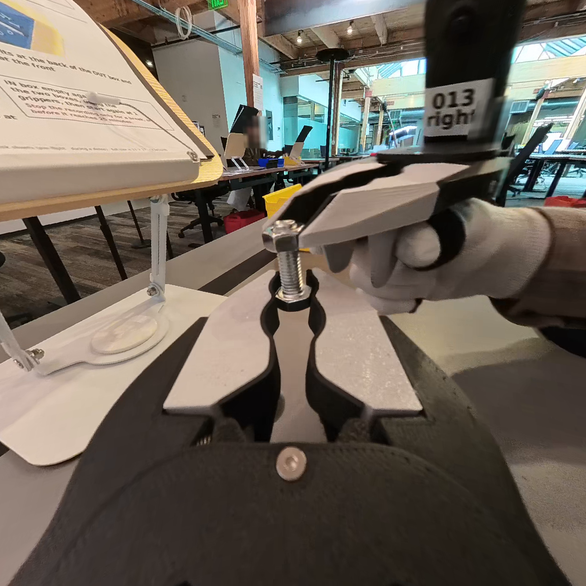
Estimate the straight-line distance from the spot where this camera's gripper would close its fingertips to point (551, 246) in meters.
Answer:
0.192

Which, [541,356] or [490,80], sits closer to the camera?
[490,80]

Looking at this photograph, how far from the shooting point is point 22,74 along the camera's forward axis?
18.7 centimetres

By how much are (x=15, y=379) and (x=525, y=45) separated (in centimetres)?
855.4

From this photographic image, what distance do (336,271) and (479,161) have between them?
0.096 metres

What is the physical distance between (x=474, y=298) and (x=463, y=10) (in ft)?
1.022

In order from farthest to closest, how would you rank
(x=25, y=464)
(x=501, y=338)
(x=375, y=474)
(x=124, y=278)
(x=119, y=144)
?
(x=124, y=278)
(x=501, y=338)
(x=119, y=144)
(x=25, y=464)
(x=375, y=474)

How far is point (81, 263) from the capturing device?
2.344m

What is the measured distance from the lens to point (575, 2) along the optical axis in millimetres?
4265

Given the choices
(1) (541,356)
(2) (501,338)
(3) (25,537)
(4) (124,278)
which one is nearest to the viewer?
(3) (25,537)

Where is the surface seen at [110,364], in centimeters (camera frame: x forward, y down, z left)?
(23.9, 7.0, 17.8)

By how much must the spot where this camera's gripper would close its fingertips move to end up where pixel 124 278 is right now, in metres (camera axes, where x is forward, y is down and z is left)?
(1.240, -0.073, 0.951)

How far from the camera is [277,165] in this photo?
10.257ft

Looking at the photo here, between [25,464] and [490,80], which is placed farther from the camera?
[25,464]

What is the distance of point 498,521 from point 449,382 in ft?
0.099

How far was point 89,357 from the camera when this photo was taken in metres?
0.242

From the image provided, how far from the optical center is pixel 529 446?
6.76 inches

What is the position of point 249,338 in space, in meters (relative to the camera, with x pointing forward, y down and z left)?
(0.083, 0.016, 0.015)

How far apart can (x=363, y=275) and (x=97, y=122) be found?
10.11 inches

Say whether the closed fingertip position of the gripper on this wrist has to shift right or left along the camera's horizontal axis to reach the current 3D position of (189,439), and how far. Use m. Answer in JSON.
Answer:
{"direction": "left", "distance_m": 0.024}

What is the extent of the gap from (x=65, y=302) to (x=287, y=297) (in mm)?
2216

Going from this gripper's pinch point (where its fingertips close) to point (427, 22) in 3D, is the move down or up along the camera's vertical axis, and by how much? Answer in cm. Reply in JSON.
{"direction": "up", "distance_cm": 14.2}

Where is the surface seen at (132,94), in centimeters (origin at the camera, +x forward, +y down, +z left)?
(25.7, -20.7, 16.8)

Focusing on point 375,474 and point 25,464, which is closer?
point 375,474

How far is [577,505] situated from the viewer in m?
0.143

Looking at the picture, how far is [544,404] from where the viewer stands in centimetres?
19.9

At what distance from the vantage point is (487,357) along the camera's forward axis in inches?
9.63
